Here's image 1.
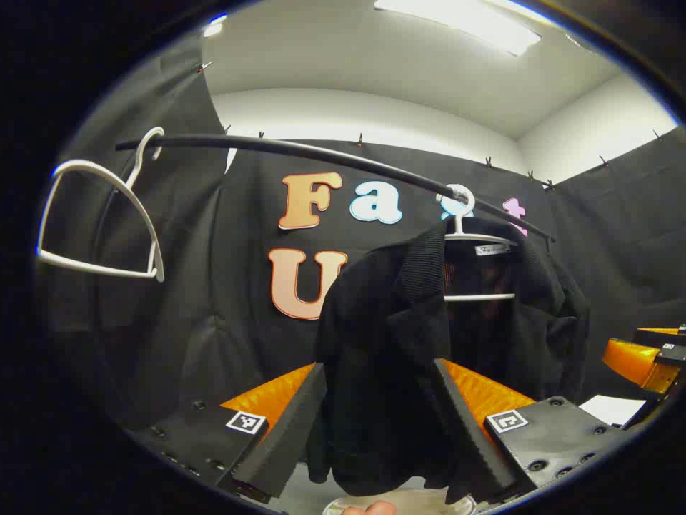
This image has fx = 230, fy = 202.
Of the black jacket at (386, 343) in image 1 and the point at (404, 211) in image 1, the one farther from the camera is the point at (404, 211) in image 1.
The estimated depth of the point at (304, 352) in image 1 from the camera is 87cm.
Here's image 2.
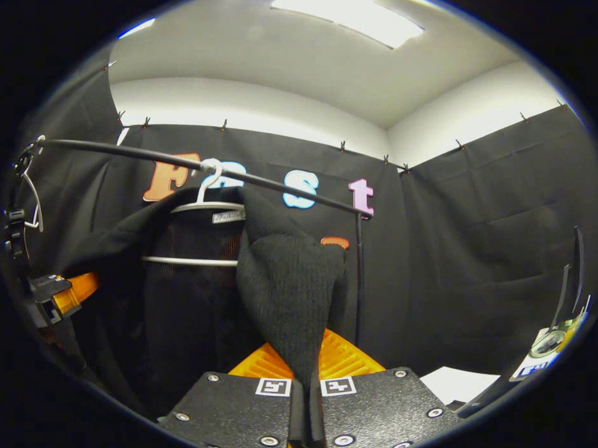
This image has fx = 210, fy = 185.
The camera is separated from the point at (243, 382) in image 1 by 81cm.
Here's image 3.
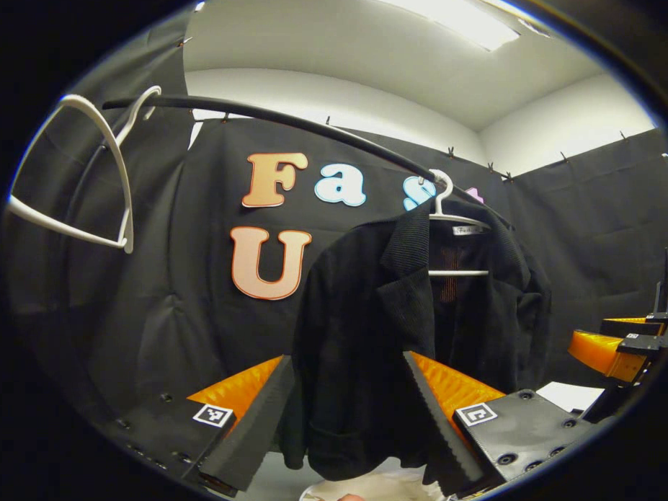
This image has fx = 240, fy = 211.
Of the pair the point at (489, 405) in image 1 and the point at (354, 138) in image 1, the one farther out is the point at (354, 138) in image 1.
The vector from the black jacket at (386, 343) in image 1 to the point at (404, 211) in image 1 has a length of 77cm.
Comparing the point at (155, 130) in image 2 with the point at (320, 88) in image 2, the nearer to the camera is the point at (155, 130) in image 2.
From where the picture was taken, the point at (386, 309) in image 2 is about 103cm away.
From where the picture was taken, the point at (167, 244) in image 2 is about 28cm away.
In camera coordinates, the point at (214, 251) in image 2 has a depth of 29cm.
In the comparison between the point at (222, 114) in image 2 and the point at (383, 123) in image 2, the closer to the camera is the point at (222, 114) in image 2.
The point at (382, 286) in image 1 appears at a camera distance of 30cm.
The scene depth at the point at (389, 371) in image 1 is 26cm.
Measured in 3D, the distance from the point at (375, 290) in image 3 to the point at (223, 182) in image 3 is 90cm.
